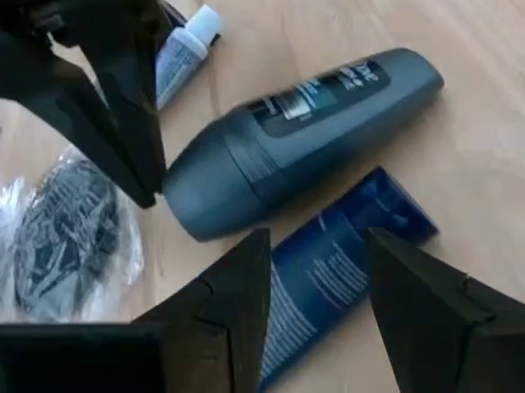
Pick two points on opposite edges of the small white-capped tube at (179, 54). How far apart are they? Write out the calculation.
Real size ≈ 2.2 cm
Endpoints: (165, 44), (196, 67)
Size in the image = √((196 − 165)² + (67 − 44)²) = 39 px
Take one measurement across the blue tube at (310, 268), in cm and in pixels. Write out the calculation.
Real size ≈ 3.1 cm
Endpoints: (284, 240), (350, 310)
Size in the image = √((350 − 284)² + (310 − 240)²) = 96 px
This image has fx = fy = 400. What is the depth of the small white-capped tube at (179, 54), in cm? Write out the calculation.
Distance from the camera = focal length × real size / size in the image = 400 × 2.2 / 39 = 22.6 cm
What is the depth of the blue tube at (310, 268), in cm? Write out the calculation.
Distance from the camera = focal length × real size / size in the image = 400 × 3.1 / 96 = 12.9 cm
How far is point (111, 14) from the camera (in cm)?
13.2
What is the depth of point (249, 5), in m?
0.25
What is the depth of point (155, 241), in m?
0.19
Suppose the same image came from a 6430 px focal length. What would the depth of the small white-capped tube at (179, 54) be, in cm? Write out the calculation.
Distance from the camera = focal length × real size / size in the image = 6430 × 2.2 / 39 = 362.7 cm
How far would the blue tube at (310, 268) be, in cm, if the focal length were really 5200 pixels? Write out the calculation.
Distance from the camera = focal length × real size / size in the image = 5200 × 3.1 / 96 = 167.9 cm
